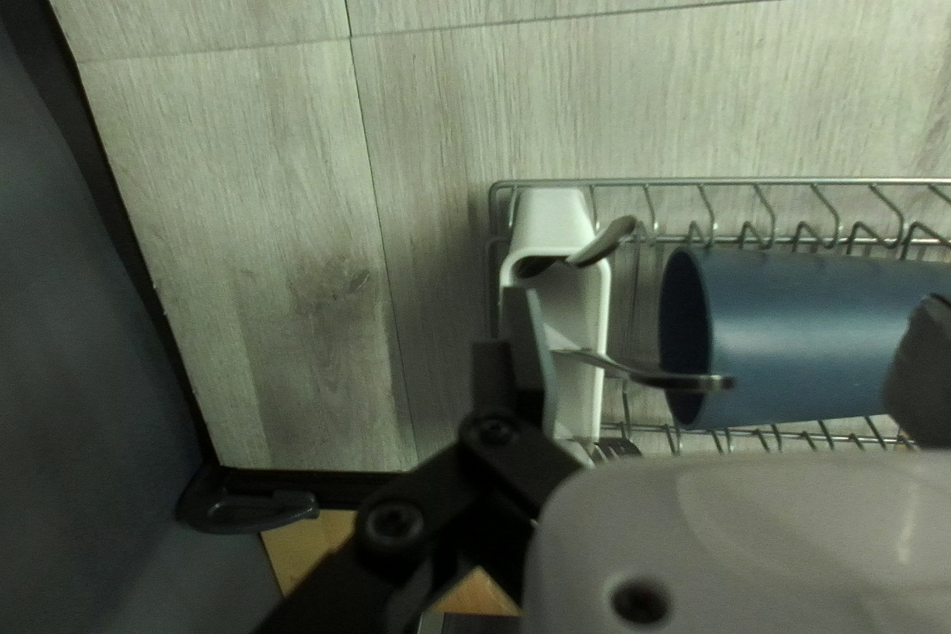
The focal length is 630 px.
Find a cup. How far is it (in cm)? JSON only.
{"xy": [781, 320], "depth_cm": 25.8}
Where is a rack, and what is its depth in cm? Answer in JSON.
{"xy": [903, 219], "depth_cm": 31.8}
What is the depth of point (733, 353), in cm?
25.5
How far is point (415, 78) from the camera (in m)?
0.335
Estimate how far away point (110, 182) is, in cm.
39.5
